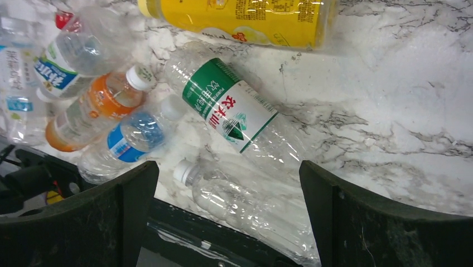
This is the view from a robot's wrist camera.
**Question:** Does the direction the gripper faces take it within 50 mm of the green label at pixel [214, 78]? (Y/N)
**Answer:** Y

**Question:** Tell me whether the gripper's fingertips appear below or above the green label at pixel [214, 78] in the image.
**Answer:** Below

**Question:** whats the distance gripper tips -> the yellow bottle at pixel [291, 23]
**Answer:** 127 mm

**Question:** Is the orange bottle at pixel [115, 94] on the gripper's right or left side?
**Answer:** Left

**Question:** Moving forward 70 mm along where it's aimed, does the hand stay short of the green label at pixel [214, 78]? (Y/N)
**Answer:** Y

